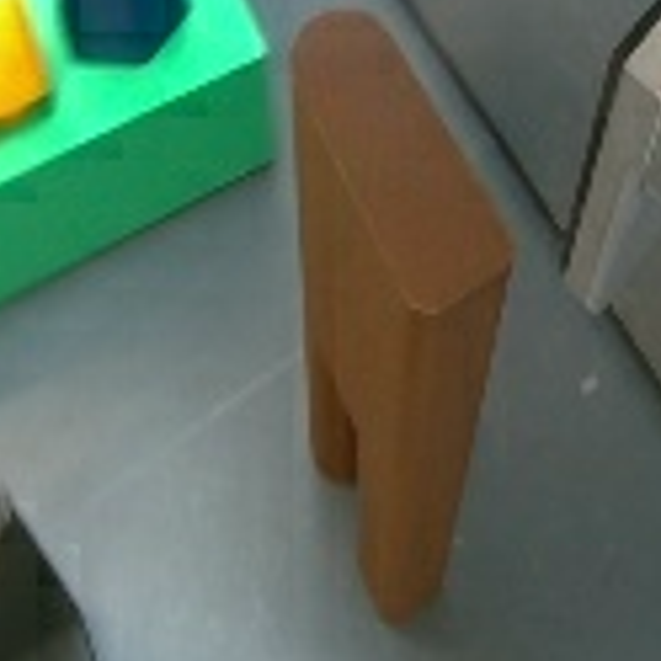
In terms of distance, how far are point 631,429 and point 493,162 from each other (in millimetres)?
103

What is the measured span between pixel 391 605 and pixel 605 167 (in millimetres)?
174

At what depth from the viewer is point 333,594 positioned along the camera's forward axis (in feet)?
0.946

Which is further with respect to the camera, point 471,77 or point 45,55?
point 471,77

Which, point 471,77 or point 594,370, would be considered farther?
point 471,77

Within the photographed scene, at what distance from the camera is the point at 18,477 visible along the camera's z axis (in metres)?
0.307

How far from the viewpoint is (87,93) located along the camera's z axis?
1.007ft

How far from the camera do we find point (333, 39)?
18.0 centimetres

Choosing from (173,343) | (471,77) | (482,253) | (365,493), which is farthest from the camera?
(471,77)

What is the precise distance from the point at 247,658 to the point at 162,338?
0.097 meters

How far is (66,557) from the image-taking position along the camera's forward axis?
0.969ft

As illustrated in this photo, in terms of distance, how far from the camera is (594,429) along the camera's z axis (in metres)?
0.308

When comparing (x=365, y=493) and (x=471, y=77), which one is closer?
(x=365, y=493)

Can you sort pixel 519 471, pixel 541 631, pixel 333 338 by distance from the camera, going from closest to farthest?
pixel 333 338
pixel 541 631
pixel 519 471

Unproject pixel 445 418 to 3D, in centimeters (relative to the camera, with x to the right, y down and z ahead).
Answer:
(2.6, 1.4, 18.8)

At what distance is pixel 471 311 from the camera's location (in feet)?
0.527

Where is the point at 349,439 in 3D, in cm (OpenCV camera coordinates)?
(0.6, 2.7, 28.2)

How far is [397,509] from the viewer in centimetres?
21.9

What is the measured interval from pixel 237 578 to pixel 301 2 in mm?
209

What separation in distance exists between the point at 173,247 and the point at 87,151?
5.2cm

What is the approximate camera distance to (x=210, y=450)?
309 millimetres

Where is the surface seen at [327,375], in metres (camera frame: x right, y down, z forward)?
(-0.001, 0.010, 0.249)

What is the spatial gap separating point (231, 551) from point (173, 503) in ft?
0.082
